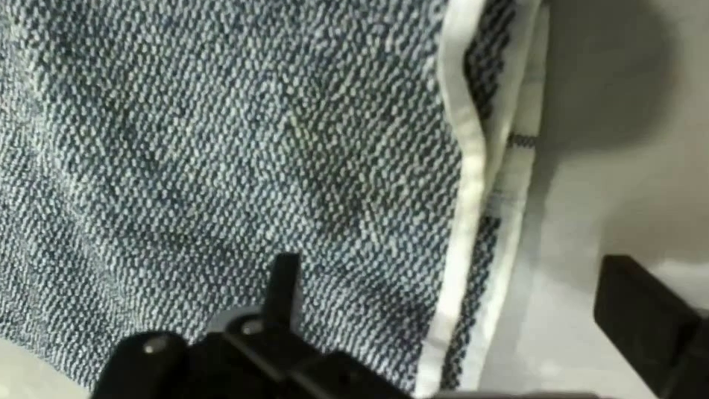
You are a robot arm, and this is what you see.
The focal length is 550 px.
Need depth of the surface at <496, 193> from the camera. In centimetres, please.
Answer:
16.4
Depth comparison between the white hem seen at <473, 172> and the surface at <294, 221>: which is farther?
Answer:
surface at <294, 221>
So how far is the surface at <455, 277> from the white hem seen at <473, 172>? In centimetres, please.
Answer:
3.6
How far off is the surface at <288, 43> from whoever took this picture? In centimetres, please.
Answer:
16.7
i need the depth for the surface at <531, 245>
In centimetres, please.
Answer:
18.0
